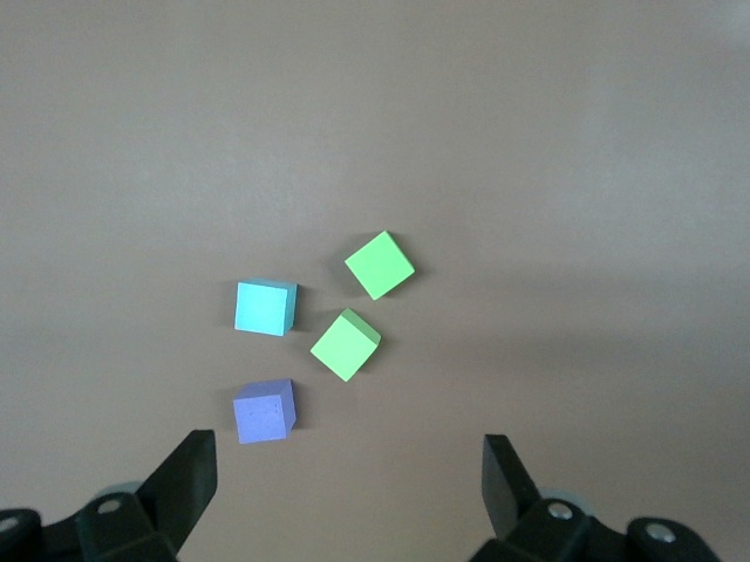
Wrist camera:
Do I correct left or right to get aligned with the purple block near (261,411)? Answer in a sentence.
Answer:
Compared with the jaws, the purple block near (261,411) is off to the left.
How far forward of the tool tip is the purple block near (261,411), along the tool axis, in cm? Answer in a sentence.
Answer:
Depth-wise, along the approach, the purple block near (261,411) lies in front of the fingers by 39.5 cm.
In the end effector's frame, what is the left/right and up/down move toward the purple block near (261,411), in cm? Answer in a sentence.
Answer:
The sideways and vertical offset from the gripper's axis to the purple block near (261,411) is 13.7 cm to the left and 13.1 cm down.
